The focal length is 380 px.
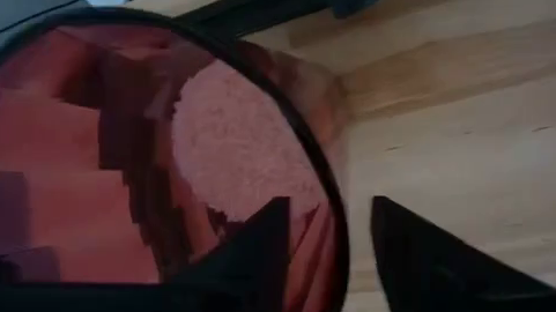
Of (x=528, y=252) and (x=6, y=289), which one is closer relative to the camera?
(x=6, y=289)

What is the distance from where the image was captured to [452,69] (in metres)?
0.187

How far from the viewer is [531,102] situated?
18.1cm

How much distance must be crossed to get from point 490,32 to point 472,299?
0.166 m

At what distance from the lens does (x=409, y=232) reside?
7.9 cm

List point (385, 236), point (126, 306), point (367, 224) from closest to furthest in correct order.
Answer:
point (126, 306) < point (385, 236) < point (367, 224)

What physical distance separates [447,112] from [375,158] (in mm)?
47

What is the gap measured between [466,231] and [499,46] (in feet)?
0.338

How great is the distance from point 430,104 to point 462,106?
17 mm

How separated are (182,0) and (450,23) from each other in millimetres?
143

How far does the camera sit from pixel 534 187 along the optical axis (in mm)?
192

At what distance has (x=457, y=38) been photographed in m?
0.182

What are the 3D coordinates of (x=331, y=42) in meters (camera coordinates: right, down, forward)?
(0.029, -0.062, 0.200)

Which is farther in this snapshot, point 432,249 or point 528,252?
point 528,252

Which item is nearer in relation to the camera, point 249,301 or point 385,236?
point 249,301

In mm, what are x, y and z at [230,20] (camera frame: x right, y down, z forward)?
(-26, -75, 208)

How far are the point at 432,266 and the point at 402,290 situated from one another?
0.71 inches

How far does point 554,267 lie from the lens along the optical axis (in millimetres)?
200

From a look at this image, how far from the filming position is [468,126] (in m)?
0.193

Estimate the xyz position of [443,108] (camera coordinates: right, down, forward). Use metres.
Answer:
(0.088, -0.026, 0.194)

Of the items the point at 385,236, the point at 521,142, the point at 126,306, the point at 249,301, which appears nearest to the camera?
the point at 126,306

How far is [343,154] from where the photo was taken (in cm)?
21.7

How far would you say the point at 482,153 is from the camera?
0.194 m
